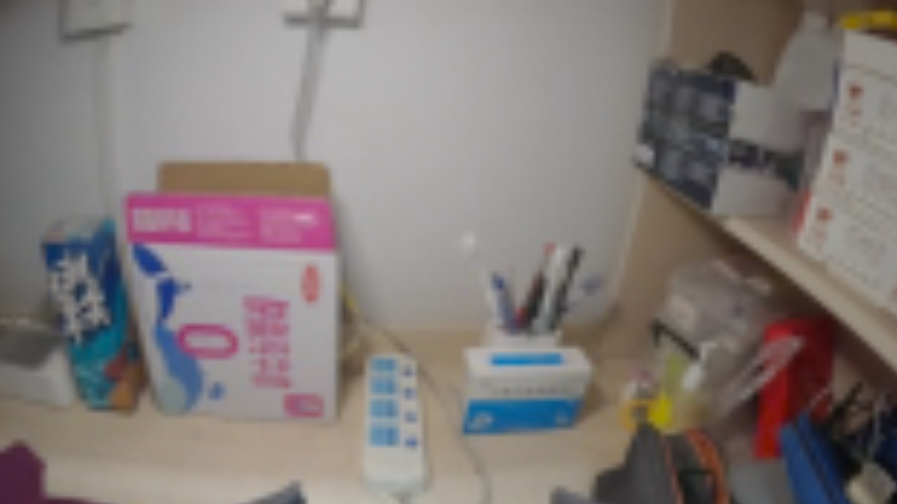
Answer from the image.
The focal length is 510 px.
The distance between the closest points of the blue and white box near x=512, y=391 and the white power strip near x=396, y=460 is 1.9in.
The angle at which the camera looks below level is 24°.
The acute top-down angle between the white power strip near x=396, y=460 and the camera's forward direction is 11°.
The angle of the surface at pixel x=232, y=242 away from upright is 1°.
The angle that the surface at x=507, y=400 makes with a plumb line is 1°.
